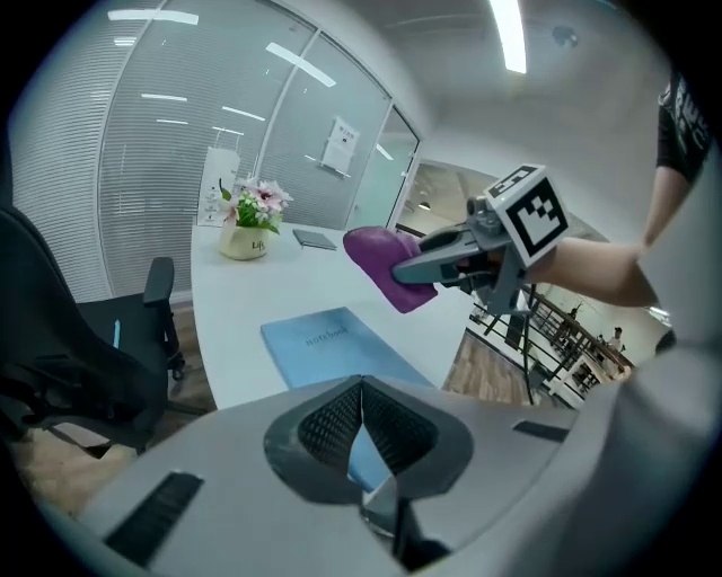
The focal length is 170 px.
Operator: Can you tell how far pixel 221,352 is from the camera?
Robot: about 15.4 centimeters
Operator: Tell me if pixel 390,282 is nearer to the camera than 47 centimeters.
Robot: yes
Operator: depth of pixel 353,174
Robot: about 163.9 centimeters
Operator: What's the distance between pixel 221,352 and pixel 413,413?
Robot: about 20.2 centimeters
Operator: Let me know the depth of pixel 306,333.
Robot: about 21.9 centimeters
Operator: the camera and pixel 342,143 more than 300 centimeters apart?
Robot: no
